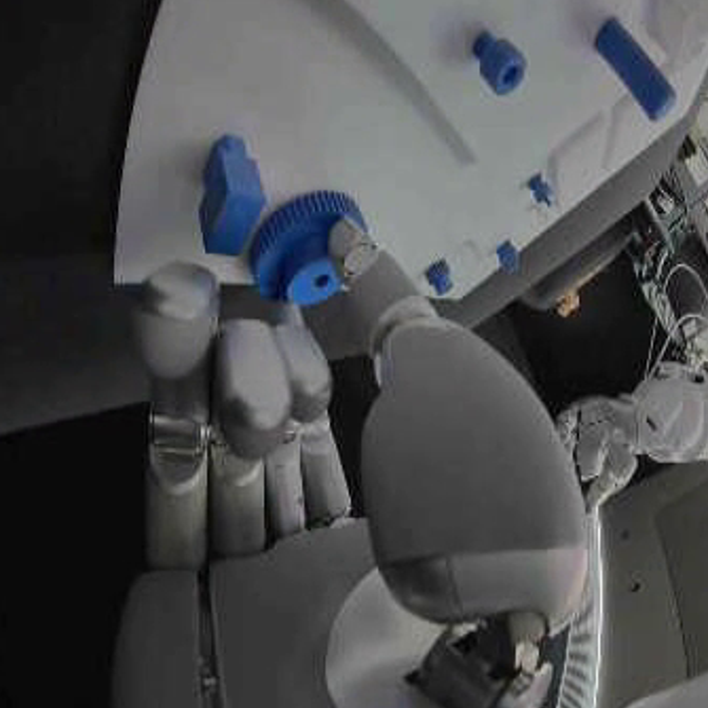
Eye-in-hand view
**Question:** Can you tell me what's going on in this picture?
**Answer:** A grey robotic hand is reaching toward several blue parts, including a toothed wheel, laid out on a pale surface.

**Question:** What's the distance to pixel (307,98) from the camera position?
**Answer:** Roughly 7.7cm

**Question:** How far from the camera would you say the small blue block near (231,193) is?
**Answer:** Roughly 6.5cm

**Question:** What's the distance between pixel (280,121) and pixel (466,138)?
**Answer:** Roughly 7.8cm

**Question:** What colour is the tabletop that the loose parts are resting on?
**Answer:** The tabletop is white or light grey.

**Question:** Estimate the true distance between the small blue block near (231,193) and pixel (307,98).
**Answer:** Roughly 3.9cm

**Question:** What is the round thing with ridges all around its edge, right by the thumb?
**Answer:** It is a gear.

